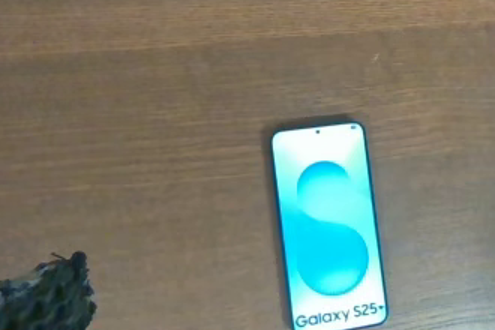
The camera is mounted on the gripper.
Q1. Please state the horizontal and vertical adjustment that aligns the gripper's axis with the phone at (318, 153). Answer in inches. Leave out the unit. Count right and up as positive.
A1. [-0.1, -4.6]

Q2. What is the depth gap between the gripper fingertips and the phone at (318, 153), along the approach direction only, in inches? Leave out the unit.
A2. 10.1

